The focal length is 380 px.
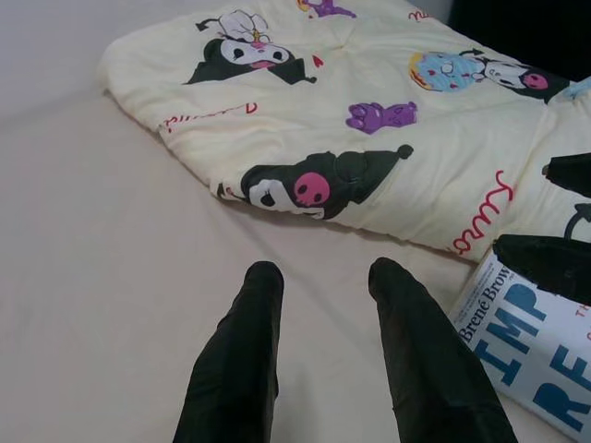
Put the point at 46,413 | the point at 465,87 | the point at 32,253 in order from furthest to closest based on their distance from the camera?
1. the point at 465,87
2. the point at 32,253
3. the point at 46,413

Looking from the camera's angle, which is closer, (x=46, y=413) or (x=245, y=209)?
(x=46, y=413)

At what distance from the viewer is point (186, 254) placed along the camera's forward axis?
0.449 metres

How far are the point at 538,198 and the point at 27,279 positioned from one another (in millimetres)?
572

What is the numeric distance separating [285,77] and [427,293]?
56.1cm

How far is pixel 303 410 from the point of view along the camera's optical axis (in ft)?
1.120

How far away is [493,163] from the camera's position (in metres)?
0.406

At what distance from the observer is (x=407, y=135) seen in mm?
420

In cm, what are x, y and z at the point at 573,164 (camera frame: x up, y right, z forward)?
(3.4, 16.2, 22.2)

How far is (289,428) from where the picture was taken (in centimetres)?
33.2

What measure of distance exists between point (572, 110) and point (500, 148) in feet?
0.450

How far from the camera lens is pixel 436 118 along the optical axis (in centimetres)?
44.4

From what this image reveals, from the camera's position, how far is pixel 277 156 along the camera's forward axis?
0.451m

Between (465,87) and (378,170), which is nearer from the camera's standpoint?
(378,170)

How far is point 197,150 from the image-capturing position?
0.506m

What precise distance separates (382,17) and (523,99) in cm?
32.1

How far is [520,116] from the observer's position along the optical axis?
0.450m

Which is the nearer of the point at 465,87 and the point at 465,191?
the point at 465,191

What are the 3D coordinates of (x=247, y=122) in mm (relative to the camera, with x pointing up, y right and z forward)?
(135, -70, 514)

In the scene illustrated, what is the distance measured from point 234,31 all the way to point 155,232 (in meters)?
0.401

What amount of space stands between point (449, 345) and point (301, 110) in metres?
0.497

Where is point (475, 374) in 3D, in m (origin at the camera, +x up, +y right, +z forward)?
(-0.027, 0.031, 0.065)

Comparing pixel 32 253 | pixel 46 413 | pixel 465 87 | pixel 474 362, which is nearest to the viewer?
pixel 474 362
